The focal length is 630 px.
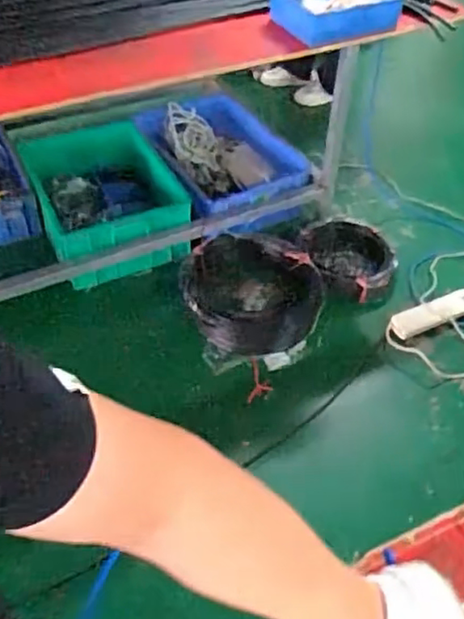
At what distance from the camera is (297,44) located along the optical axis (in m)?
1.528

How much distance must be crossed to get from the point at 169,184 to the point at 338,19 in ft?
2.684

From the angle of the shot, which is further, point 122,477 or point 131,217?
point 131,217

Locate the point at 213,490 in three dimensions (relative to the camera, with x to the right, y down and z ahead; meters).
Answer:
(-0.012, 0.123, 0.429)

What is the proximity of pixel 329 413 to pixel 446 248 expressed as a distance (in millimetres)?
776

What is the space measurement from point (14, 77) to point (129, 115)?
3.470 ft

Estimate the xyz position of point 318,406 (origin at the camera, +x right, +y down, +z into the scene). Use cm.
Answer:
(23.6, 25.9, 169.1)

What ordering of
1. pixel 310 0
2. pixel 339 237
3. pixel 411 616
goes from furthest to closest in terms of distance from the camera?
pixel 339 237, pixel 310 0, pixel 411 616

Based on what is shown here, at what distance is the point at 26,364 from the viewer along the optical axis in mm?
983

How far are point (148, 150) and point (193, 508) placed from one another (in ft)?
6.365

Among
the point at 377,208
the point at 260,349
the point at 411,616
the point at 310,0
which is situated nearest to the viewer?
the point at 411,616

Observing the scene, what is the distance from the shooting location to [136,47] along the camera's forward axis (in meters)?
1.490

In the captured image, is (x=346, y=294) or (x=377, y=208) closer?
(x=346, y=294)

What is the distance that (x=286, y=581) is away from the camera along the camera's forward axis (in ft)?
1.552

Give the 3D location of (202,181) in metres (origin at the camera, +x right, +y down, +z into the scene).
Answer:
(-0.105, -0.464, 2.259)

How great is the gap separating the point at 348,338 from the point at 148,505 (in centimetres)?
143.7

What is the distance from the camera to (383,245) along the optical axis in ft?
6.601

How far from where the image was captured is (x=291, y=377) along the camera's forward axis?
173.3cm

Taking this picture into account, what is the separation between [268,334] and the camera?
1781 mm

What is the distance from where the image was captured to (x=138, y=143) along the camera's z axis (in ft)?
7.366

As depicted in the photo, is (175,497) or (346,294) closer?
(175,497)

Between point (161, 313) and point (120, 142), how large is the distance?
0.773 meters

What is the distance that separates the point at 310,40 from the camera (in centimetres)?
150.9
